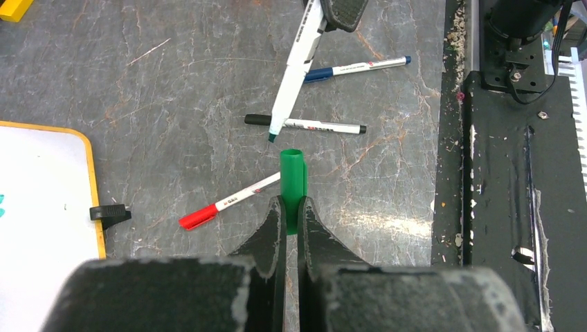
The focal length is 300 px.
(1) camera distance: point (483, 48) less than point (30, 149)?
Solution: no
(2) Distance of point (173, 97) from the lens? Tell me briefly.
Solution: 15.0 inches.
(3) Which lies at the greater depth: point (160, 270) or point (375, 227)? Answer in a sentence.
Solution: The farther one is point (375, 227).
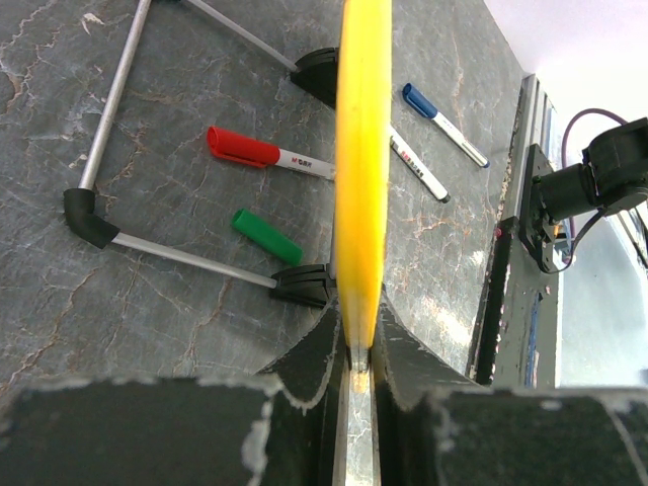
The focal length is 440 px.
(4) camera distance: point (140, 294) less than point (520, 300)?
Solution: yes
(5) Distance of point (293, 71) from the lens? Tell me briefly.
Solution: 11.6 inches.
(6) Which lies at the greater depth: point (93, 86) or point (263, 150)? Answer in a sentence.
Solution: The farther one is point (263, 150).
